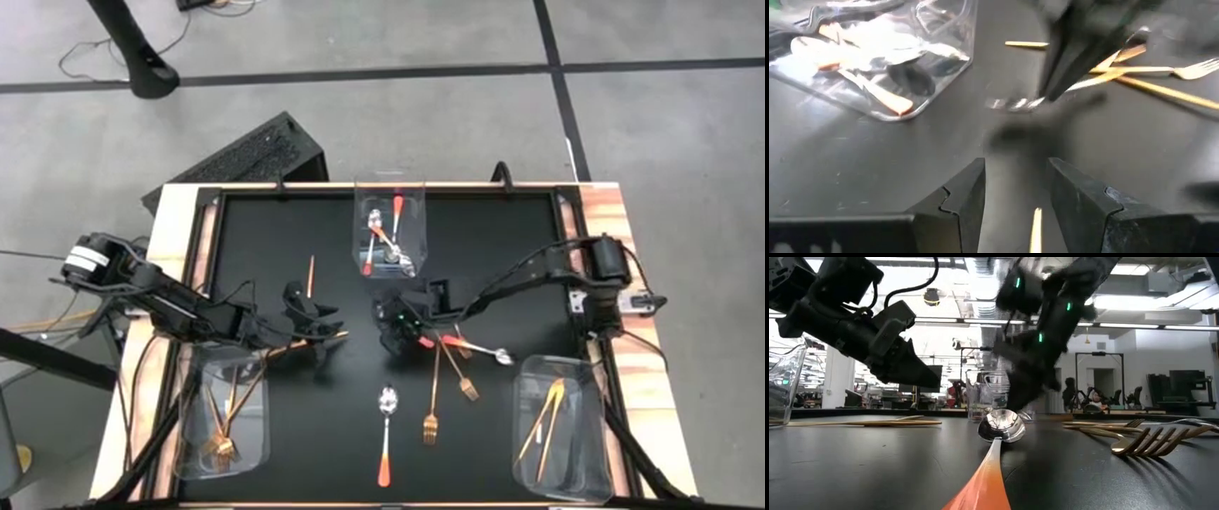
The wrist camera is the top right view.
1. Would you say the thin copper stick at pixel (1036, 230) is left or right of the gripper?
Easy: right.
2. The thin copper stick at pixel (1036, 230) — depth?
Close to 0.149 m.
